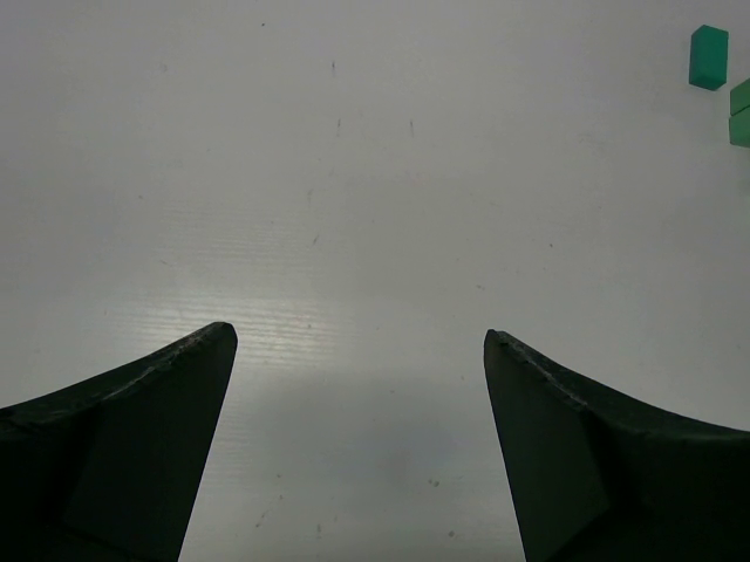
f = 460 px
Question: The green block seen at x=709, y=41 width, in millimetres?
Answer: 34

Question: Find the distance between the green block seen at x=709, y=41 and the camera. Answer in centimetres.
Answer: 45.8

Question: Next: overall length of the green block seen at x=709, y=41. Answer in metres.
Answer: 0.063

